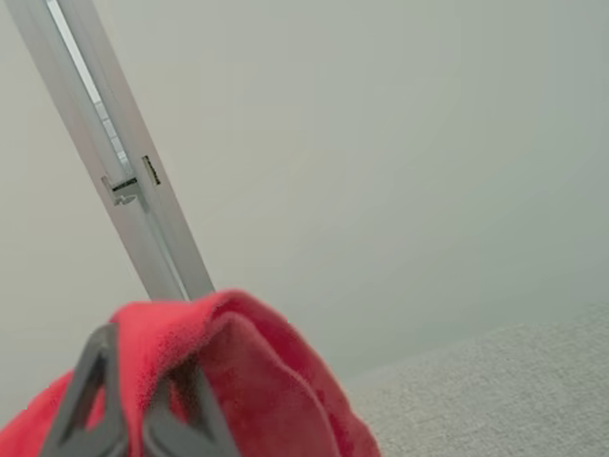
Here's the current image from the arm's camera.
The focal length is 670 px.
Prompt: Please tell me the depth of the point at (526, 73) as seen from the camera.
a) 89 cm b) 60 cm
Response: b)

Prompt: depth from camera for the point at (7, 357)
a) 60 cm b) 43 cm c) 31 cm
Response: a)

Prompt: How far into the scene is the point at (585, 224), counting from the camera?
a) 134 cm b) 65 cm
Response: b)

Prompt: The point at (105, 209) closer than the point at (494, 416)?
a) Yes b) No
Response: b)

